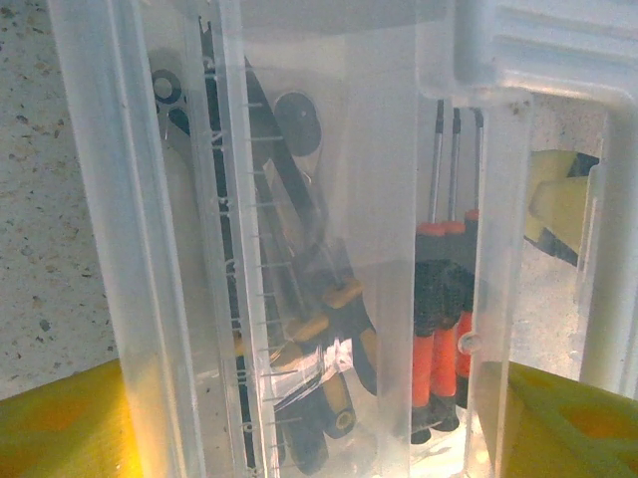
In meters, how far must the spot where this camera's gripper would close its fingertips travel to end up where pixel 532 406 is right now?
0.044

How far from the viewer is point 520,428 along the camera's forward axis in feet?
0.250

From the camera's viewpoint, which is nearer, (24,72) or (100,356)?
(24,72)

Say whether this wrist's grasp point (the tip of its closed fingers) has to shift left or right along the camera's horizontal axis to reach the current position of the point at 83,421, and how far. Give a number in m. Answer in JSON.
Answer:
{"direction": "left", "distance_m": 0.040}

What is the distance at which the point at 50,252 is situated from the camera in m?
0.163

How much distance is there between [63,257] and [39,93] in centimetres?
6.7

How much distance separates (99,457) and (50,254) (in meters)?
0.127

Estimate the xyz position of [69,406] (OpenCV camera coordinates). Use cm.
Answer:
(-4.4, 3.0, 6.8)

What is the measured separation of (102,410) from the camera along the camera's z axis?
0.223 feet

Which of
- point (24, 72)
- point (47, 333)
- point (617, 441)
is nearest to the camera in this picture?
point (617, 441)

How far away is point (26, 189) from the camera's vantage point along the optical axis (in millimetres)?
155

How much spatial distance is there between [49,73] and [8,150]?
35 millimetres

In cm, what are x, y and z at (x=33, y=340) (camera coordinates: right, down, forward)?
(-12.4, 4.4, 16.6)

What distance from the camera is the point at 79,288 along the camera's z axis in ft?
0.562

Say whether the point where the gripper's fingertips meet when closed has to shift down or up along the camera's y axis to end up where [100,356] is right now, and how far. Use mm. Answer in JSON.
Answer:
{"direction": "down", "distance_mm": 21}

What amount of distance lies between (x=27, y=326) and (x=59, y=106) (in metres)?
0.094

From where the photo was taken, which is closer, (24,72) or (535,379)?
(535,379)

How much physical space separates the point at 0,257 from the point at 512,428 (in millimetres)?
188

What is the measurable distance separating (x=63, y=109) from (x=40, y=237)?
0.177 feet

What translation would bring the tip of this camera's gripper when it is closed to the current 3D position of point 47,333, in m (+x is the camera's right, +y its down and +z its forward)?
(-0.120, 0.007, 0.075)

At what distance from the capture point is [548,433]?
0.067 meters

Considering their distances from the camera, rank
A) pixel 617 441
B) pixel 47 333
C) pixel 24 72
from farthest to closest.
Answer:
pixel 47 333, pixel 24 72, pixel 617 441

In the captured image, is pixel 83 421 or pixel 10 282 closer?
pixel 83 421

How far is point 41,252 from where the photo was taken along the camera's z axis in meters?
0.162

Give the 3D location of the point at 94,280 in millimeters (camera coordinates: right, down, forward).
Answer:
(-102, 19, 174)

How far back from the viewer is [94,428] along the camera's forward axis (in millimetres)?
66

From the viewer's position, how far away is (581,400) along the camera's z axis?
7.0 centimetres
